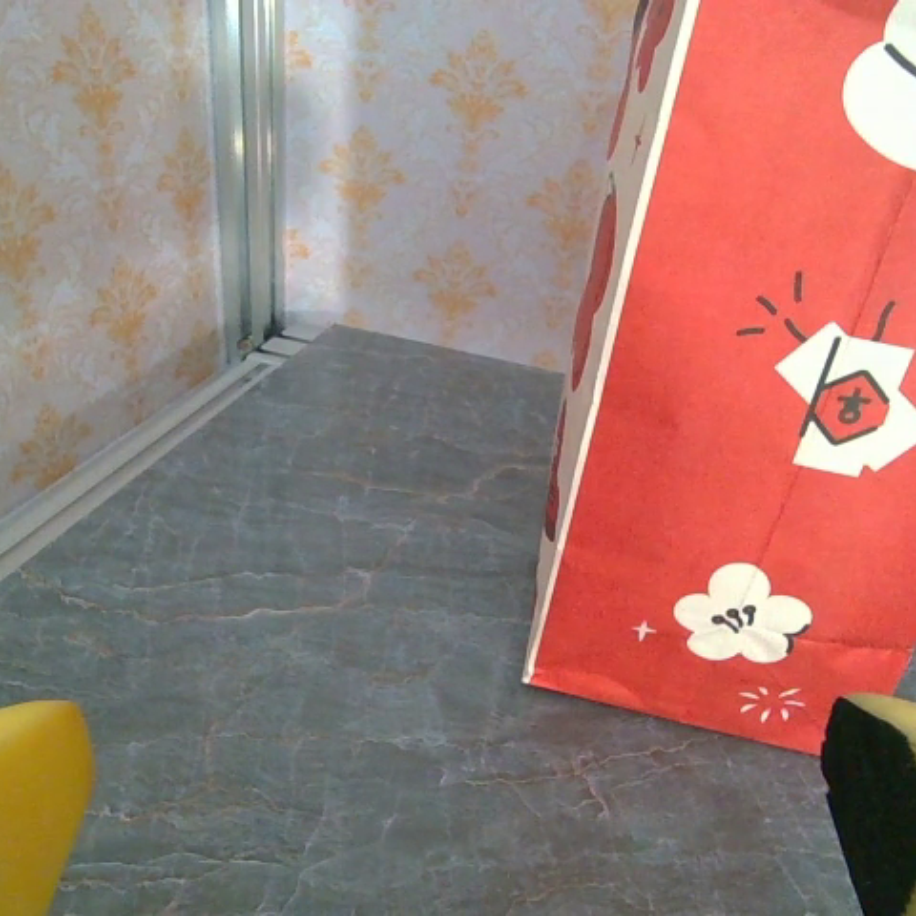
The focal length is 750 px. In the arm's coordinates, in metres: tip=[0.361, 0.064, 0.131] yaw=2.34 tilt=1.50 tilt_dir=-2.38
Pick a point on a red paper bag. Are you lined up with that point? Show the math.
Red paper bag: at (794, 344)
Spot straight below the gripper: below the picture
Gap right in the picture ~ 0.081 m
Gap up in the picture ~ 0.105 m
Picture right, in the arm's axes = (cos(yaw), sin(yaw)) = (cos(2.34), sin(2.34)) = (-0.696, 0.718)
Picture up, in the arm's axes = (-sin(yaw), cos(yaw)) = (-0.718, -0.696)
Move = gap right * picture right + gap up * picture up = 0.081 * (-0.696, 0.718) + 0.105 * (-0.718, -0.696) = (-0.132, -0.015) m
Goal = tip + move = (0.361, 0.064) + (-0.132, -0.015) = (0.229, 0.049) m
Distance to move = sqrt((-0.132)**2 + (-0.015)**2) = 0.133 m
Lined up (within 0.02 m)? 0.133 >= 0.02, so no
